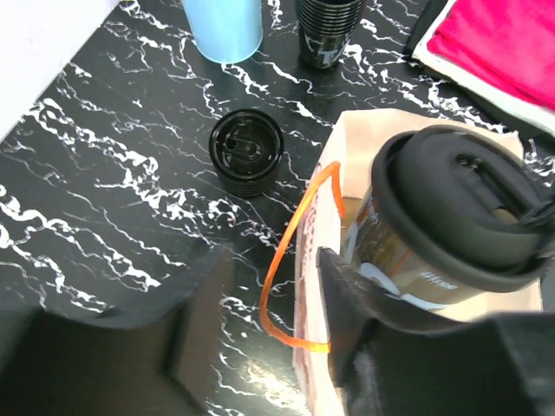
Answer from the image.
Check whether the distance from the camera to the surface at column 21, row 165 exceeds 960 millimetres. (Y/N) N.
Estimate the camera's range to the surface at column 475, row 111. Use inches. 19.6 inches.
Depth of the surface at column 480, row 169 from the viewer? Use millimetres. 159 millimetres.
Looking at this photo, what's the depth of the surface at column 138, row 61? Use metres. 0.510 metres.
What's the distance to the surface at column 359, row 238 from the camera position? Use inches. 6.8 inches.
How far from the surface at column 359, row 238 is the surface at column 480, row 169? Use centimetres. 6.6 centimetres.
